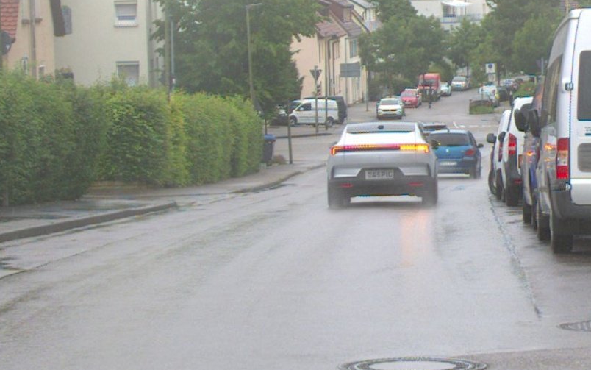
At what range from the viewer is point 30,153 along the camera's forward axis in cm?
4163

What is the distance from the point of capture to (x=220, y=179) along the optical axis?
71.4 metres

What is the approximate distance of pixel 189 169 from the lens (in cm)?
6631

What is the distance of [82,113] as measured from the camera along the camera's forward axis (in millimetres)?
45860

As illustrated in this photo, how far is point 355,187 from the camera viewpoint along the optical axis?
44.4 meters

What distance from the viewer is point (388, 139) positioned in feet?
145

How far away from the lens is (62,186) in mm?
45841

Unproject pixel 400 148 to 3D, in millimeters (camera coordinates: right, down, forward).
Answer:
(1855, -647, 44285)

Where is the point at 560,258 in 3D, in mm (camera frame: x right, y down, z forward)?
(2390, 661, 22708)

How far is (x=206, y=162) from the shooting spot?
224 feet

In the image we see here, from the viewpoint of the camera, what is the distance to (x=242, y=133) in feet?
247
